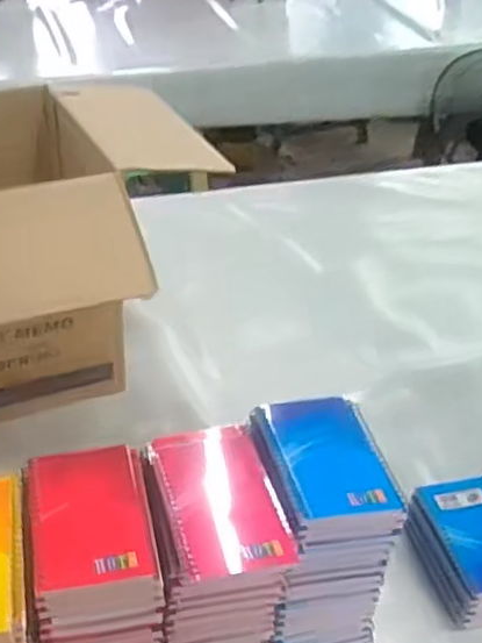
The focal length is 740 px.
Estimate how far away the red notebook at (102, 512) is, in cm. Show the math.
Edge pixels: (92, 448), (92, 587)
True size ≈ 10.3 cm
Size in pixels = 587 − 448 = 139 px
Depth = focal length × true size ÷ size in pixels = 740 × 10.3 ÷ 139 = 54.8 cm
